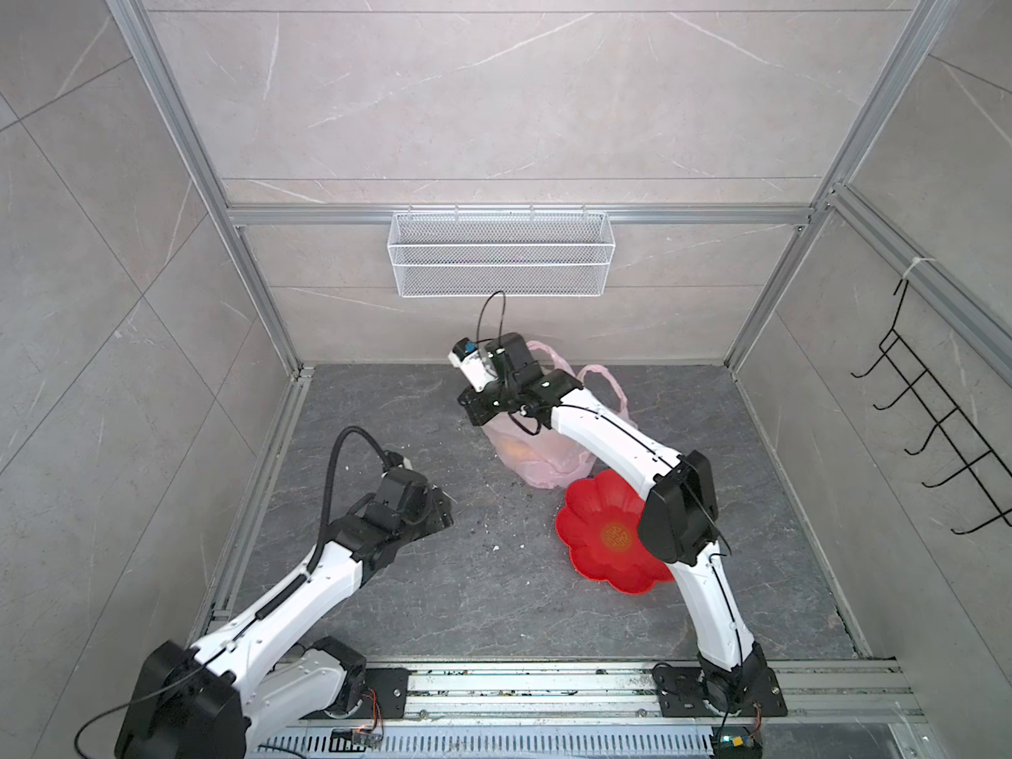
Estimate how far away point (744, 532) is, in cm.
93.9
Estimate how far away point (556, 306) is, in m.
1.124
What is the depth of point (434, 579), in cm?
87.4
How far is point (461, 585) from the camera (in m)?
0.865
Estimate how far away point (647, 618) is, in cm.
82.9
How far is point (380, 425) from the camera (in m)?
1.103
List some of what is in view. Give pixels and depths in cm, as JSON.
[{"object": "black wire hook rack", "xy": [940, 412], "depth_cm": 71.1}, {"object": "aluminium mounting rail", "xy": [817, 694], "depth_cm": 76.5}]
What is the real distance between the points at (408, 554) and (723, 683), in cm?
56.3
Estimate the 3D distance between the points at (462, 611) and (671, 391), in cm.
73.9
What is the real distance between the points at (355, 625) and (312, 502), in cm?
28.0
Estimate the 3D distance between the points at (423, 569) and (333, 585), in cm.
38.2
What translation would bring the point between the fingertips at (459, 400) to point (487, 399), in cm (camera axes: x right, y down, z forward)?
5.7, -0.1, -10.9
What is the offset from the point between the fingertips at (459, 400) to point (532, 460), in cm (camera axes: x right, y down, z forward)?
14.9, 12.6, 7.3
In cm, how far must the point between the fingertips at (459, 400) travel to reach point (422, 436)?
21.5
